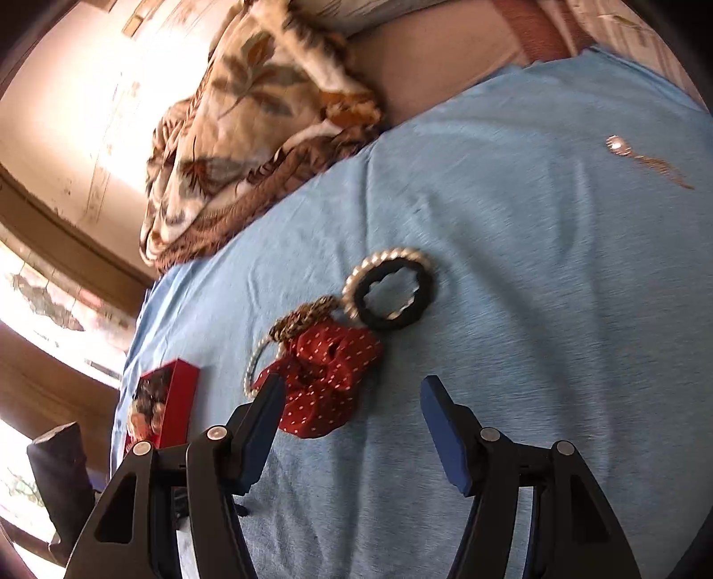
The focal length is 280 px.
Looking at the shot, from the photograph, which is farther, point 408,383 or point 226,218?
point 226,218

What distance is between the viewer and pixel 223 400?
259mm

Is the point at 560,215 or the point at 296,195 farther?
the point at 296,195

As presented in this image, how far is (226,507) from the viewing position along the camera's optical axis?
0.045m

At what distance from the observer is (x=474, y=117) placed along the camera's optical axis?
0.721 feet

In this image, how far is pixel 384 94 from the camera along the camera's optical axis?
12.04 inches

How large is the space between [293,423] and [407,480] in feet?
0.232

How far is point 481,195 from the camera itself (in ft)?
0.569

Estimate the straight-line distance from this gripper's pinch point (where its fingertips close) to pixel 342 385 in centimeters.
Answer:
2.5

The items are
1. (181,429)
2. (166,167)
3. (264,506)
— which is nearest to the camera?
(264,506)

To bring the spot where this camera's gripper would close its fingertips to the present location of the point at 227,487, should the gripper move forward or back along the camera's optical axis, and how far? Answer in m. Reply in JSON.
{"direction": "back", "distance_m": 0.074}

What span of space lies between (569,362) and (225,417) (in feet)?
0.942

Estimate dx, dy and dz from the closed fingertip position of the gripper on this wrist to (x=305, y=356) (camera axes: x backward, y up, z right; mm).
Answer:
(-36, 6, -30)

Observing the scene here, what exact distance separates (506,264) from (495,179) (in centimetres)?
8.0

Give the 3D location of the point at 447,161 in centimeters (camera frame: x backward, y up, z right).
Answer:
(-21.4, 13.3, 8.8)

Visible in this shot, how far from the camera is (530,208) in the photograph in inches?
5.62

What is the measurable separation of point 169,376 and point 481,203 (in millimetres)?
413

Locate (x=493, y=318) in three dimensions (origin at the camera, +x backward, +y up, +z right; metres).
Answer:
(-0.133, -0.006, 0.077)

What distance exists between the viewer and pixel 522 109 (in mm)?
181

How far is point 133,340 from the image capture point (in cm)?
66.2

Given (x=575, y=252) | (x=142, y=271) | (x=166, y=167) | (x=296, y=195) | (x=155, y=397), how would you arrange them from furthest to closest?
(x=142, y=271)
(x=166, y=167)
(x=296, y=195)
(x=155, y=397)
(x=575, y=252)

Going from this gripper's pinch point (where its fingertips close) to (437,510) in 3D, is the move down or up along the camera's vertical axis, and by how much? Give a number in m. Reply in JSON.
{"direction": "down", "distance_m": 0.064}

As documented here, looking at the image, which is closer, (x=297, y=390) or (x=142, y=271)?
(x=297, y=390)

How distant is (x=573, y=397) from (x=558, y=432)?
0.017m

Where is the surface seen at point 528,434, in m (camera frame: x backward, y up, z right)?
(-0.096, -0.058, 0.081)

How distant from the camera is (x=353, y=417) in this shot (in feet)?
0.531
